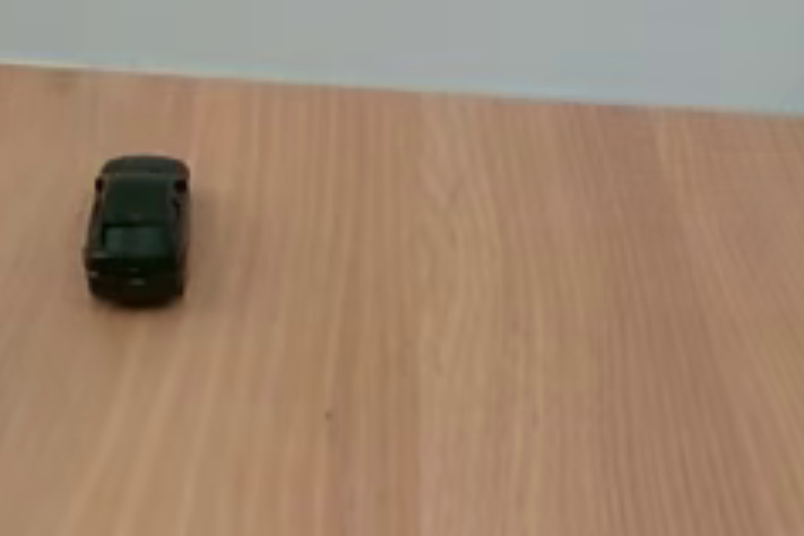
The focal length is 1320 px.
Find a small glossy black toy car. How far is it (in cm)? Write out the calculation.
Location: (140, 198)
Endpoints: (89, 230), (188, 230)
Apparent size = 188 − 89 = 99 px
Physical size ≈ 2.7 cm
Depth = focal length × physical size / apparent size = 1320 × 2.7 / 99 = 36.0 cm
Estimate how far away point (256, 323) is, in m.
0.36
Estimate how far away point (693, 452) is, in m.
0.33
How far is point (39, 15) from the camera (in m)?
0.47
